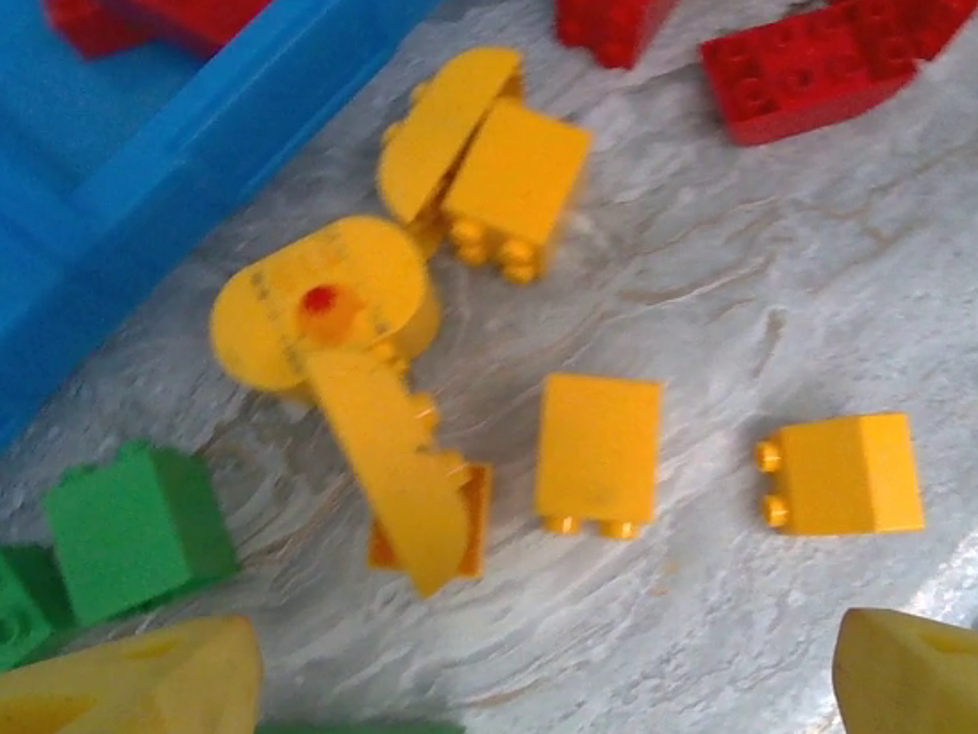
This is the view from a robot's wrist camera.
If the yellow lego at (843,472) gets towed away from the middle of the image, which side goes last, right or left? Left.
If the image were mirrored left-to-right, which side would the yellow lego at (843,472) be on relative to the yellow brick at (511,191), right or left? Left.
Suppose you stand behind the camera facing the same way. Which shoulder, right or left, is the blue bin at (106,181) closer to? Left.
